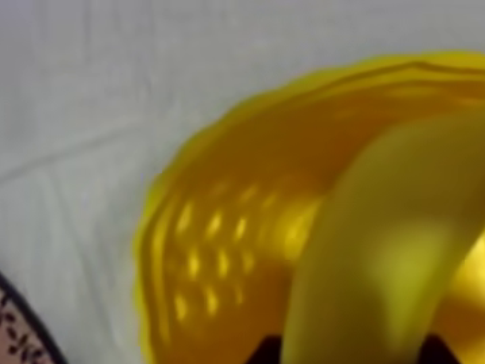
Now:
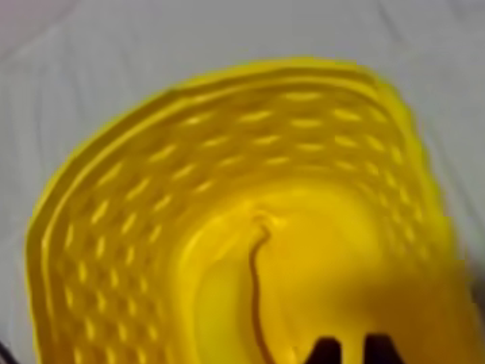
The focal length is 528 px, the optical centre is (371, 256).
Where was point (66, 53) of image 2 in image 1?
out of view
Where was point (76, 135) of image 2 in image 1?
[139, 25]
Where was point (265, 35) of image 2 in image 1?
out of view
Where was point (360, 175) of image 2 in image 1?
out of view
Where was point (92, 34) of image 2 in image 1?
out of view
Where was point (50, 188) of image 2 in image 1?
[180, 158]
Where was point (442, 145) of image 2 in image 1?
out of view
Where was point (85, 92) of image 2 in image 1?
out of view
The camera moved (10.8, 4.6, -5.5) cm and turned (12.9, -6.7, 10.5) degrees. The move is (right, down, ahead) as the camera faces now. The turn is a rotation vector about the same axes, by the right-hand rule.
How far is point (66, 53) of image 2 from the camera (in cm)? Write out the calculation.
Match in image 1: out of view, so can't triangulate
Depth ≈ 37.2 cm
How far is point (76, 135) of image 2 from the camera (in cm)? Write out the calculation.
Match in image 1: (139, 25)
Lens distortion: too large to triangulate
Depth ≈ 34.7 cm
